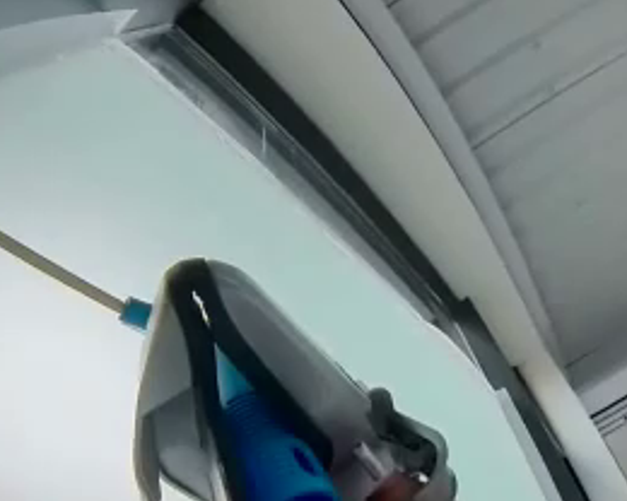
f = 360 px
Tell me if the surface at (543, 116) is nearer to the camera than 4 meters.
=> Yes
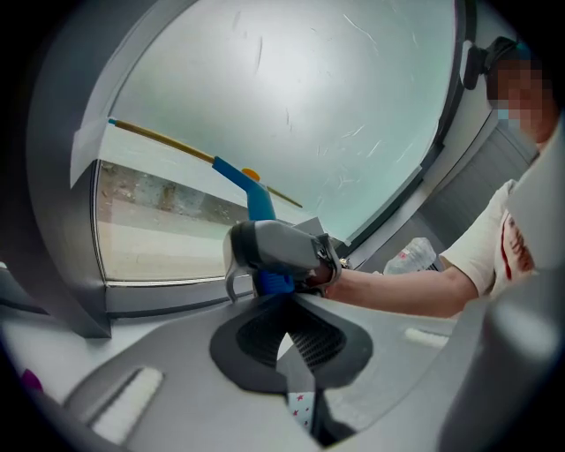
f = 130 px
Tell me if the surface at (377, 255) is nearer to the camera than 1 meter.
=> No
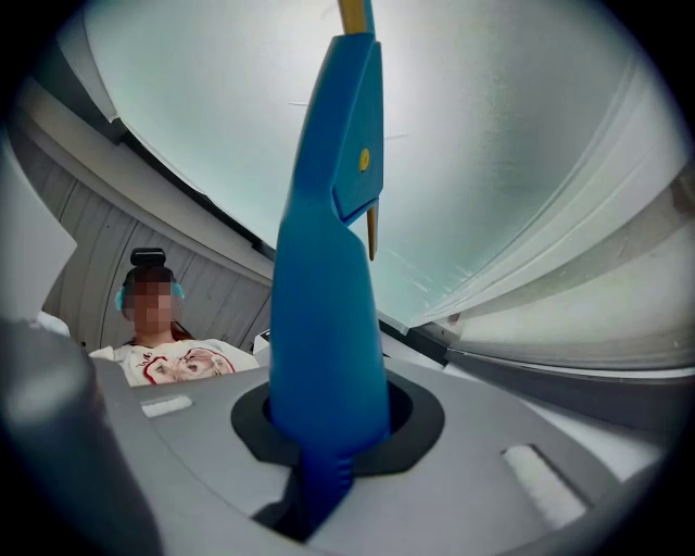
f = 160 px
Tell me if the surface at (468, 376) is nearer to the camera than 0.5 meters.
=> No
